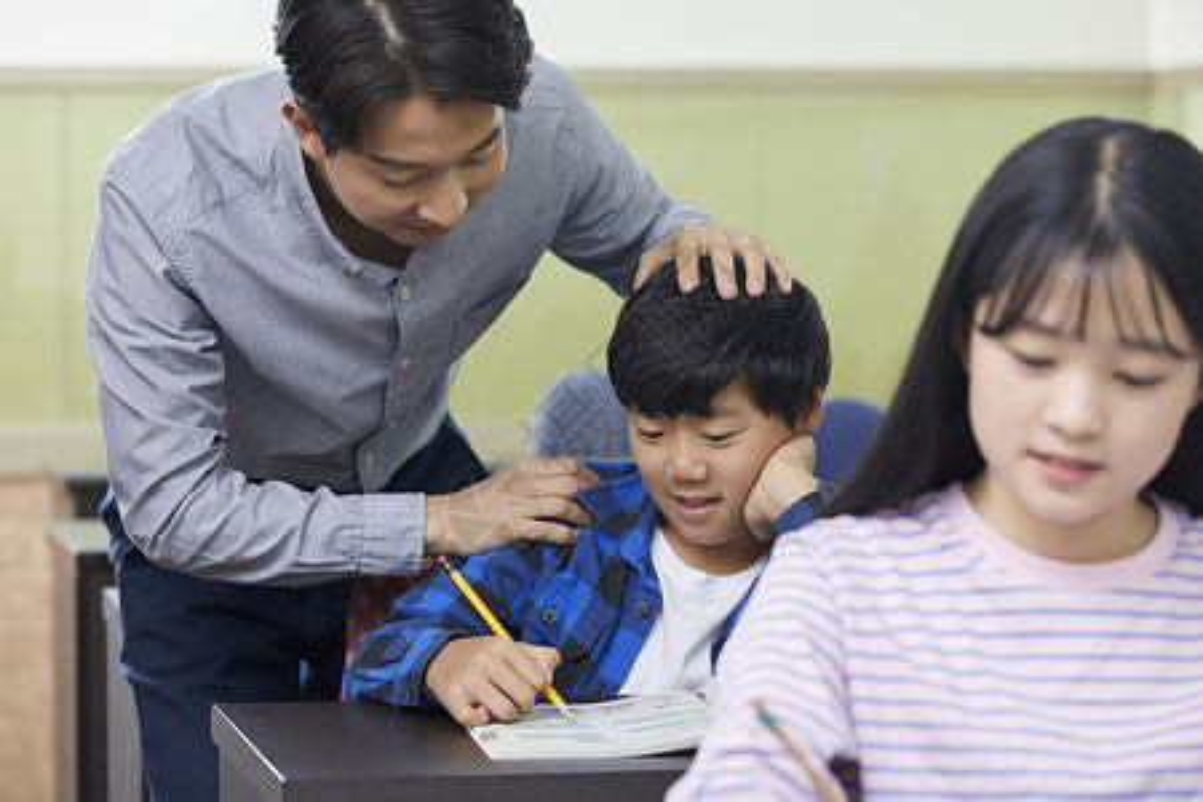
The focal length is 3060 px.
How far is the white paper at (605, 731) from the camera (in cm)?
214.1
